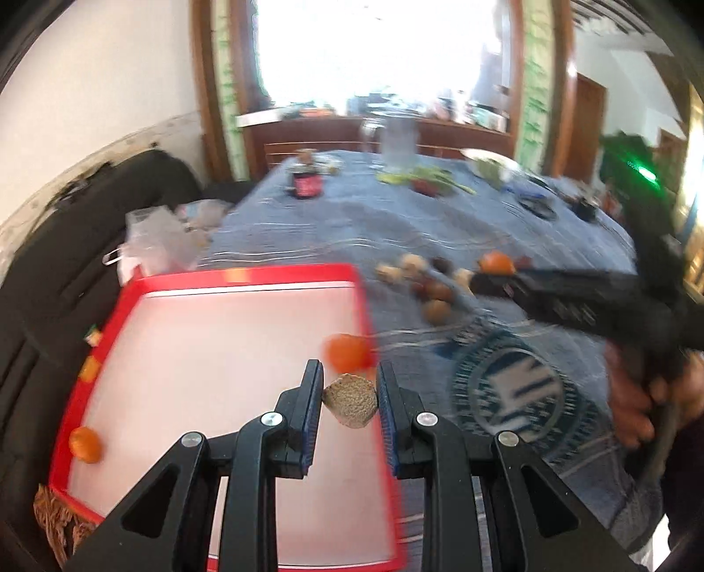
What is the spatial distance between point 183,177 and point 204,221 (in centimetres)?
41.8

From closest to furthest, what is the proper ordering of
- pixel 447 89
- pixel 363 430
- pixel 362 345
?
pixel 363 430 < pixel 362 345 < pixel 447 89

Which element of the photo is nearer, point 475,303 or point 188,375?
point 188,375

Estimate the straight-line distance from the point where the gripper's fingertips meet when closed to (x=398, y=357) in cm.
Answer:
9.8

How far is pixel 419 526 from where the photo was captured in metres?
0.118

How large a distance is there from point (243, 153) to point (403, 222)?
1311 mm

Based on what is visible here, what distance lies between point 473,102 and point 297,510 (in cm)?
129.6

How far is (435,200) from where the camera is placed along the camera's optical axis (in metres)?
0.428

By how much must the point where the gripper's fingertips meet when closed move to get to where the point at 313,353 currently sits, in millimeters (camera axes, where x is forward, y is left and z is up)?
(89, 29, -11)

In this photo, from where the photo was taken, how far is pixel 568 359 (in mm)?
197

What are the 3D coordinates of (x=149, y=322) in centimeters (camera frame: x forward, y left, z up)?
(23.3, 21.4, -2.6)

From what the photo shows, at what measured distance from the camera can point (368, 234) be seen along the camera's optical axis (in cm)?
35.7

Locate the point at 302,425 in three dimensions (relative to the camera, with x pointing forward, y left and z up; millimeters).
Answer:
(76, 14, -39)

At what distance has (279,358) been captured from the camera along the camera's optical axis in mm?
215

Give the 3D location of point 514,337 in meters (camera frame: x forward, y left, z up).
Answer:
(0.198, -0.139, -0.034)

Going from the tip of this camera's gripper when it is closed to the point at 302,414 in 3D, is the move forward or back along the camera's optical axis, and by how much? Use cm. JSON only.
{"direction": "back", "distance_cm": 4.9}

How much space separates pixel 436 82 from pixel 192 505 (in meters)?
1.324

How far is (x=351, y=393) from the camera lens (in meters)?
0.108

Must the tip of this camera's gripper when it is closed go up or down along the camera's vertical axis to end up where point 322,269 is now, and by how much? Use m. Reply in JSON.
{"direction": "up", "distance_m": 0.063}

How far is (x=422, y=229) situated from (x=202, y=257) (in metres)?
0.302

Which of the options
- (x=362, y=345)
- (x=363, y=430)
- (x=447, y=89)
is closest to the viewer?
(x=363, y=430)

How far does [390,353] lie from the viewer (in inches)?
8.68

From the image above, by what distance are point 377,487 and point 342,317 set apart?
0.153 meters

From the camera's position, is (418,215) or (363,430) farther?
(418,215)

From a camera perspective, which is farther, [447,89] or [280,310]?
[447,89]

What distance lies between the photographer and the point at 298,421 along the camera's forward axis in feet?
0.256

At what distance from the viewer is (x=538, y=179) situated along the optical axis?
0.580 meters
